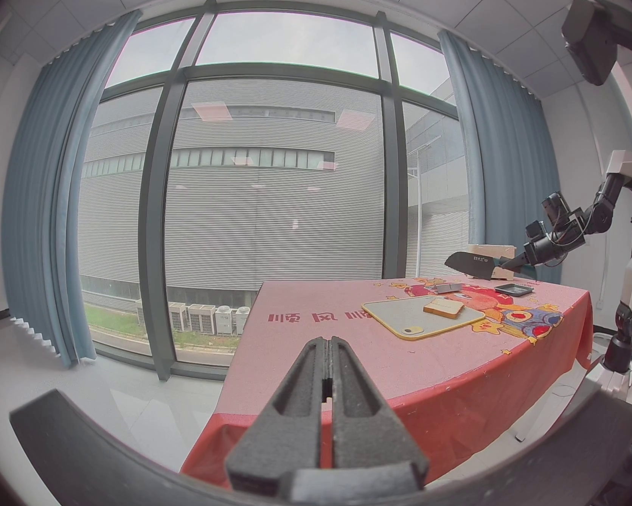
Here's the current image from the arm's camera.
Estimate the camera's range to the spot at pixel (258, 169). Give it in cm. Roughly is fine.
110 centimetres

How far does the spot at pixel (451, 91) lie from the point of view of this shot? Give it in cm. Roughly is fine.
116 centimetres

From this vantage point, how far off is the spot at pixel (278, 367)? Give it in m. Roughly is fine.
0.25 metres

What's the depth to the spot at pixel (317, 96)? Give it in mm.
1089 millimetres

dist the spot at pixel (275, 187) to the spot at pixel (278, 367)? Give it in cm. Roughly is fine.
105 centimetres

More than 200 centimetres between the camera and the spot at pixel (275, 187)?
No

